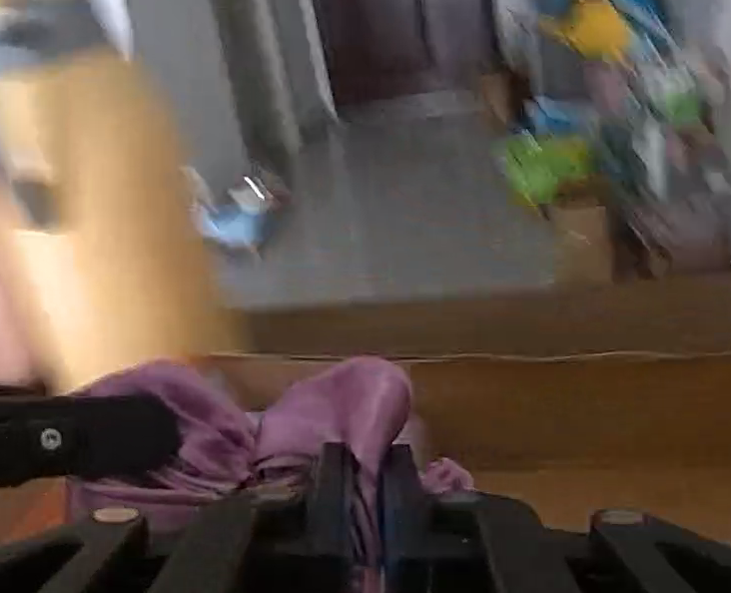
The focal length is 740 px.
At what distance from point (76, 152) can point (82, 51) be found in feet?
0.209

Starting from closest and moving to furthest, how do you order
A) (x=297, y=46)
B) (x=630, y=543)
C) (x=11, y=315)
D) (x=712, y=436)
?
(x=630, y=543)
(x=712, y=436)
(x=11, y=315)
(x=297, y=46)

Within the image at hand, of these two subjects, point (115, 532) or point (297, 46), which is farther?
point (297, 46)

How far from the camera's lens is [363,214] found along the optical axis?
3134 millimetres

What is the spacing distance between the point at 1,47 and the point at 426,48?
4.414 m

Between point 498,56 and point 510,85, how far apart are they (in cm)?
84.6

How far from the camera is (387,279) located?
2.509 m

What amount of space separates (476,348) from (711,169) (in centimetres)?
162.9

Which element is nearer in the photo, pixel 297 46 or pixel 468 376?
pixel 468 376

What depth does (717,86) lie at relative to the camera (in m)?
1.704

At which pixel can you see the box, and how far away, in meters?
(564, 405), 0.360 meters

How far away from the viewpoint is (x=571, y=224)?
6.609 feet

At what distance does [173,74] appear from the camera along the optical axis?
2.923m

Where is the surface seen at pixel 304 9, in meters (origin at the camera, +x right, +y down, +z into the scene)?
(-0.391, -1.825, 4.481)

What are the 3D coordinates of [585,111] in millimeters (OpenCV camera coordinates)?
(846, -710, 2711)

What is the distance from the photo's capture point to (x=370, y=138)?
4199 mm

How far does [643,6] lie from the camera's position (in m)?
2.122

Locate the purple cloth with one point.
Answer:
[337,405]

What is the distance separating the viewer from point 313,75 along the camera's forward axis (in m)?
4.586
